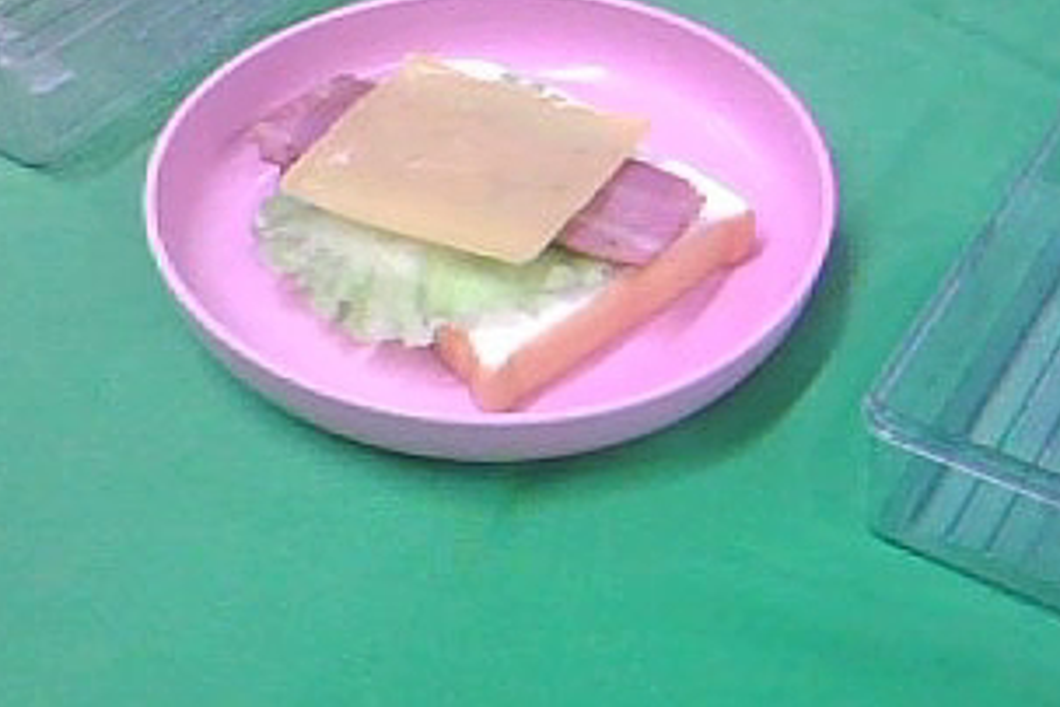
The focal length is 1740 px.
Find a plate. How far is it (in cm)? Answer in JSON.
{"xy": [722, 113], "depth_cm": 57.1}
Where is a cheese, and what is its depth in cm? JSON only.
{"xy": [460, 159], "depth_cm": 52.4}
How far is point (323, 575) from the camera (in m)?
0.459
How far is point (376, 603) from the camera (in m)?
0.453
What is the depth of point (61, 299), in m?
0.529
